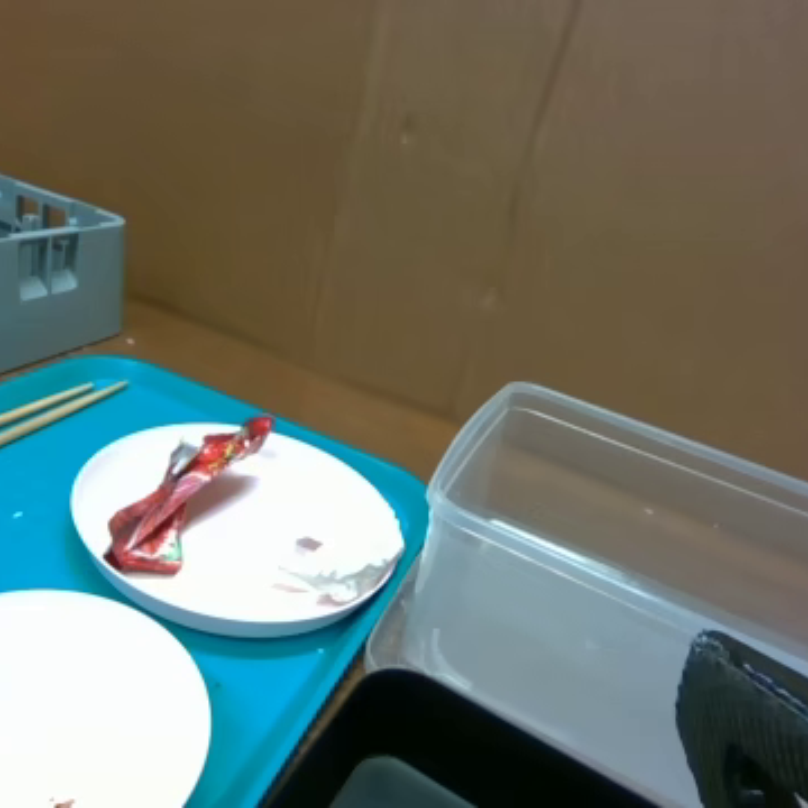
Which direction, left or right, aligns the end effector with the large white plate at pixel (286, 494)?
Left.
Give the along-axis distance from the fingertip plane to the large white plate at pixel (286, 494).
32.6 centimeters.
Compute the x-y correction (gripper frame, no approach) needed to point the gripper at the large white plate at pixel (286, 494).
2.9 centimeters to the left, 17.6 centimeters down.
